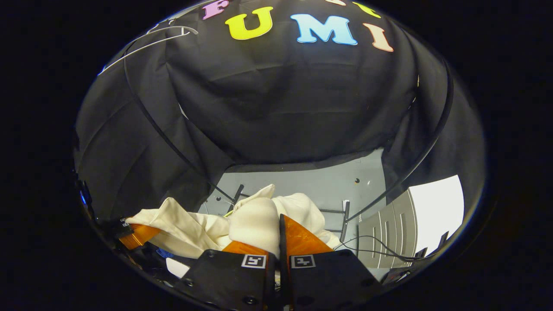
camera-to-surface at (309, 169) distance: 1341 mm
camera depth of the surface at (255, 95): 834 mm
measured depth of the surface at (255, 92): 818 mm
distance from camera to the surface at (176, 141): 955 mm
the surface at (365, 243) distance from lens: 585 mm
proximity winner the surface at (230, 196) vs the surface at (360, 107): the surface at (360, 107)
